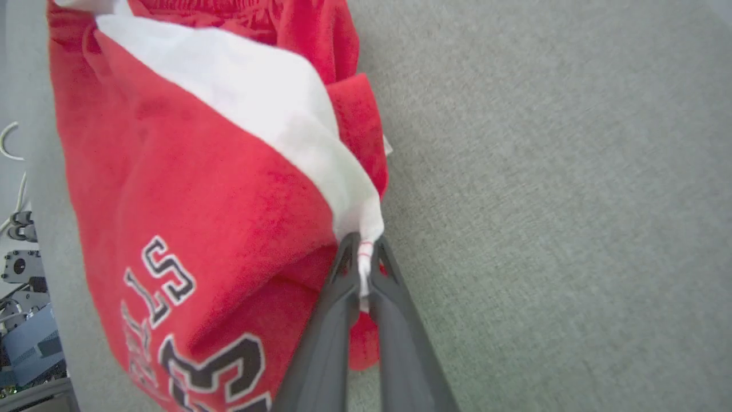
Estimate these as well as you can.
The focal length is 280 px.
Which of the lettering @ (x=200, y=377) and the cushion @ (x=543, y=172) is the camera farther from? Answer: The cushion
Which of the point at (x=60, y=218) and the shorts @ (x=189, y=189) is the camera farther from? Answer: The point at (x=60, y=218)
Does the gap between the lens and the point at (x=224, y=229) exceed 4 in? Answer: Nope
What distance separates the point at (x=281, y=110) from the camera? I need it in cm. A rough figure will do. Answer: 9 cm
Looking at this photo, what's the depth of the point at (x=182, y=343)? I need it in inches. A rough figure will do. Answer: 3 in
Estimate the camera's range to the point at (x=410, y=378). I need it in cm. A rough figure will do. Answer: 5 cm
